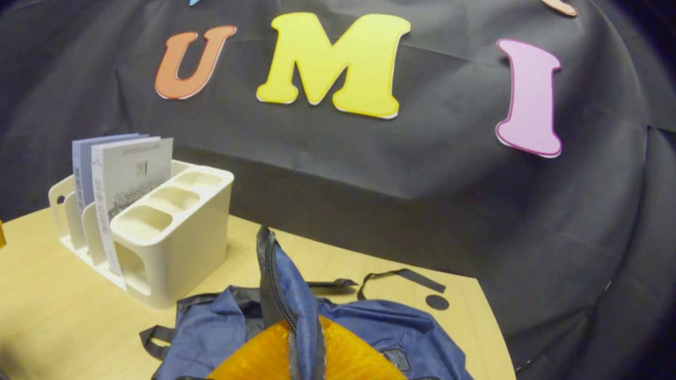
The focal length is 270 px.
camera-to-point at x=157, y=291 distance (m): 0.279
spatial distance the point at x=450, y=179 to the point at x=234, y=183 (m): 0.527
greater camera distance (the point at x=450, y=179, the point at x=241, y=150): point at x=241, y=150
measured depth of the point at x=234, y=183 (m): 0.668
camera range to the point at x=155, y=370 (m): 0.181
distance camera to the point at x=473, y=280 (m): 0.590
